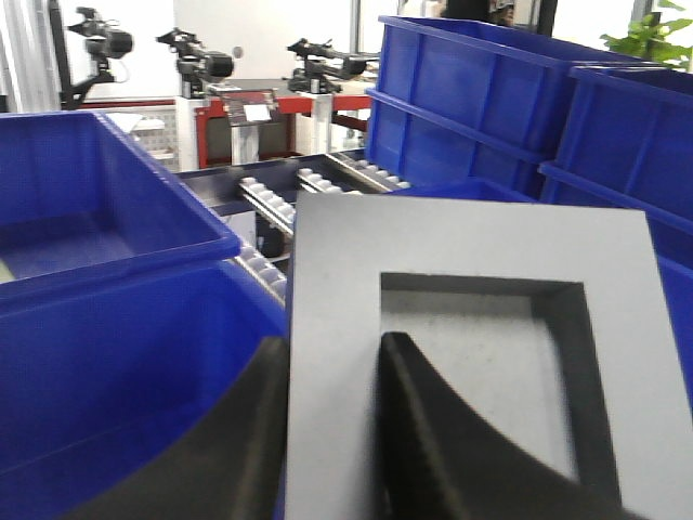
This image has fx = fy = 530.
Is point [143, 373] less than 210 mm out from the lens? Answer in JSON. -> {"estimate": false}
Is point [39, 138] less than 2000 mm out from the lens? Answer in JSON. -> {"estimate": true}
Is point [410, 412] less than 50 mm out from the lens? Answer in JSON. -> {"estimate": false}
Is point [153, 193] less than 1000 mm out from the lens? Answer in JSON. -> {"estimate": true}
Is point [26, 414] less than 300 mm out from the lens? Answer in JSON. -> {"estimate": false}
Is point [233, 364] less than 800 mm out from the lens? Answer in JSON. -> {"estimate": true}
